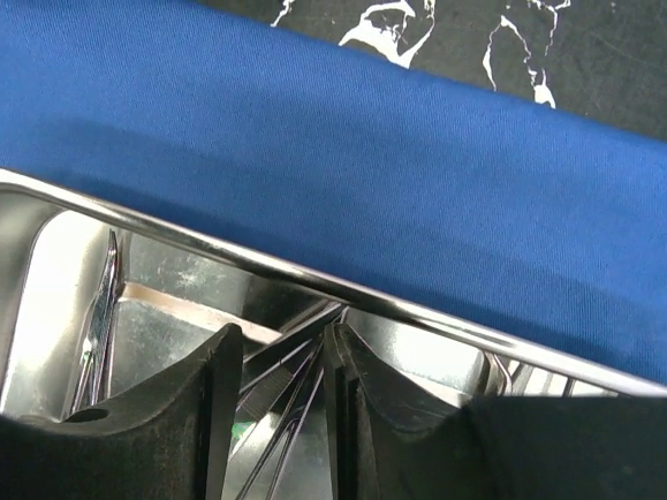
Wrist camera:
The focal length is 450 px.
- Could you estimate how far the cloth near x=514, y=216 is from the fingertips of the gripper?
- ~0.084 meters.
